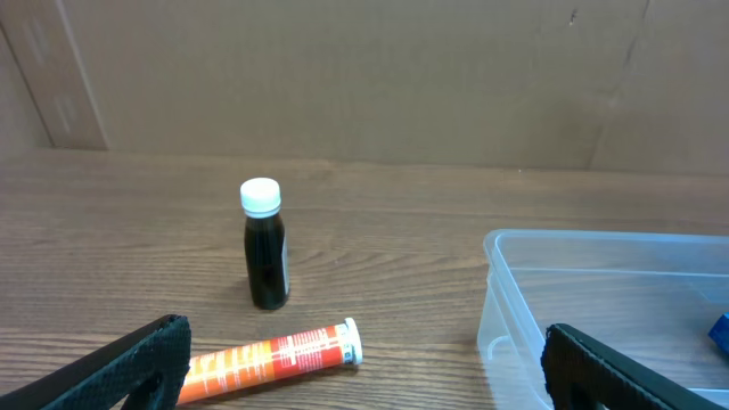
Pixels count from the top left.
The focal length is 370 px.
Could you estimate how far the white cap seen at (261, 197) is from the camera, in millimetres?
280 millimetres
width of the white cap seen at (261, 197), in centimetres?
2.9 centimetres
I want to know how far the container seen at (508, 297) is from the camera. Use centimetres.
21.1 centimetres
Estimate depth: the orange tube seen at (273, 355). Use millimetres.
254 millimetres
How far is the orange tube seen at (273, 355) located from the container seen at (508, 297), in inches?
6.3 inches
